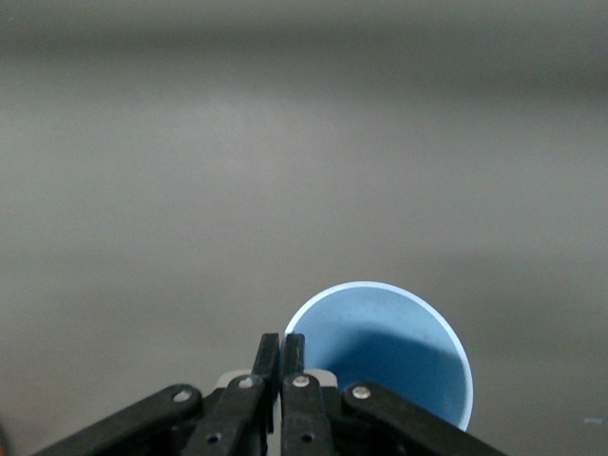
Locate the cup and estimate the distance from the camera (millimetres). column 386, row 347, 194mm
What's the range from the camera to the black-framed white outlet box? Not in the image.
